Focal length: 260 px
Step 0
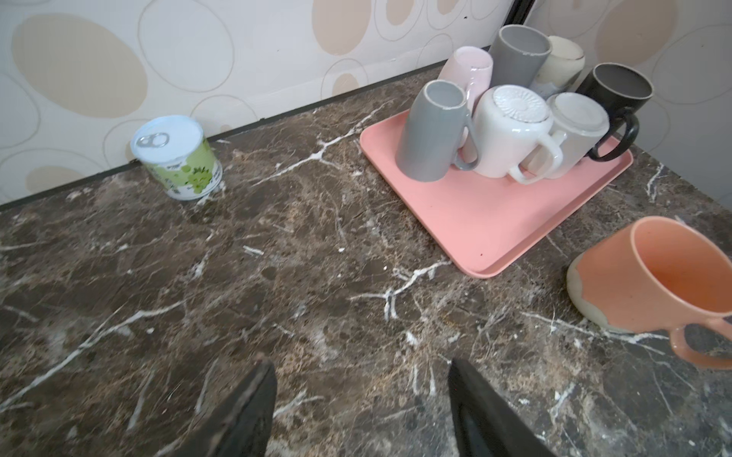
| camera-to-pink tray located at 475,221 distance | 34.2 centimetres |
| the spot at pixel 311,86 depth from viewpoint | 45.3 centimetres |
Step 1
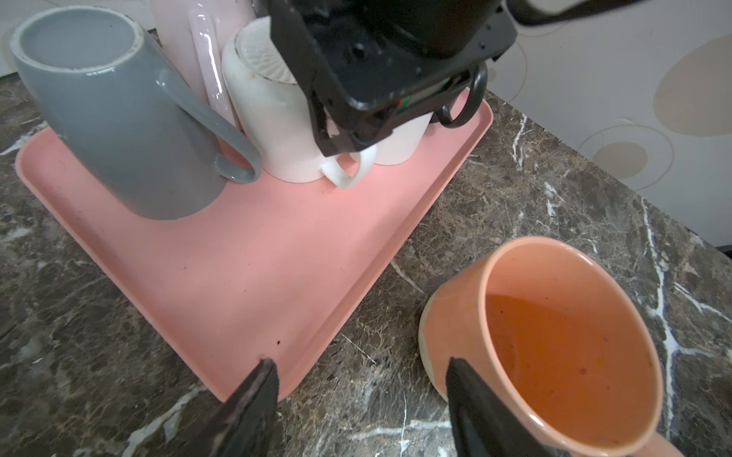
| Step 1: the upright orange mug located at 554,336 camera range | 16.9 centimetres |
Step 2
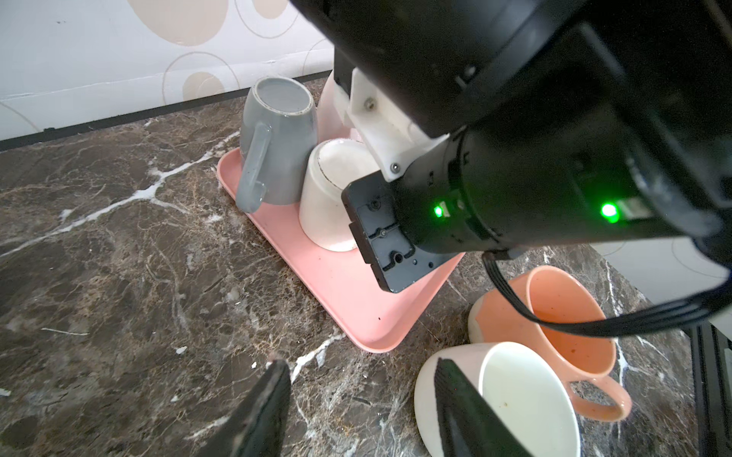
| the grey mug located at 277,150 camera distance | 23.4 centimetres |
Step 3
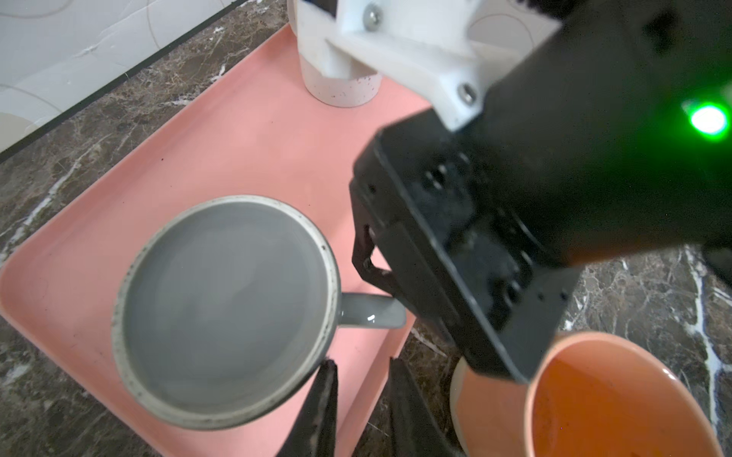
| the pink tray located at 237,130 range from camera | 25.0 centimetres |
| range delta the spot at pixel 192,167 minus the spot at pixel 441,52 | 15.5 centimetres |
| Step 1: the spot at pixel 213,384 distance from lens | 15.0 centimetres |
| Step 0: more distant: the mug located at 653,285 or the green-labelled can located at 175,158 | the green-labelled can |
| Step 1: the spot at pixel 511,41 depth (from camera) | 11.9 centimetres |
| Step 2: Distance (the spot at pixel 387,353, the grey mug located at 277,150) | 20.9 centimetres |
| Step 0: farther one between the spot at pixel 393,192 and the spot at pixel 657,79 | the spot at pixel 657,79 |
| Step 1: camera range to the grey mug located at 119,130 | 13.8 centimetres |
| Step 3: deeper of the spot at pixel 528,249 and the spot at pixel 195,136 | the spot at pixel 195,136 |
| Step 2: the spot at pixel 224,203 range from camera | 27.5 centimetres |
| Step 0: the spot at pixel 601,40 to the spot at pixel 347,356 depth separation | 23.0 centimetres |
